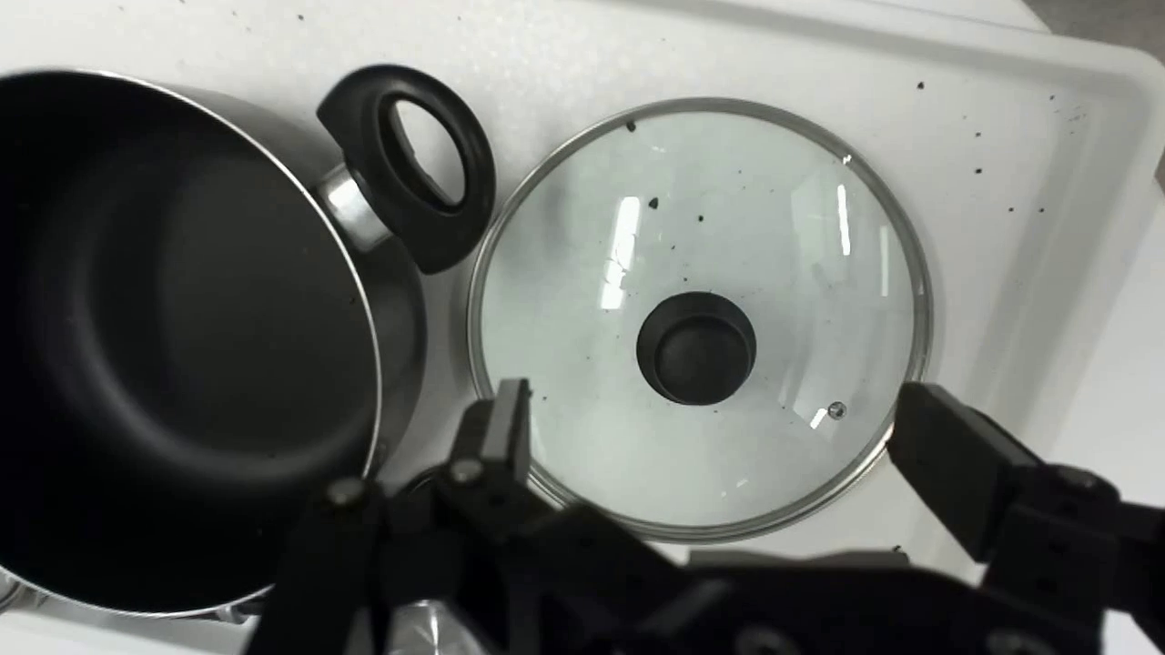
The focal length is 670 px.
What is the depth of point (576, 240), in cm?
36.6
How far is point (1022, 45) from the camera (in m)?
0.327
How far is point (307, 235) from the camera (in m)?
0.383
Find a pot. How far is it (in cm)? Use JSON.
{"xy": [216, 260], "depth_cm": 39.5}
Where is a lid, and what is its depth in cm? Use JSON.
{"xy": [702, 287], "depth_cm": 36.7}
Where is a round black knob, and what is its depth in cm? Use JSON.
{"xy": [697, 337], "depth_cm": 34.7}
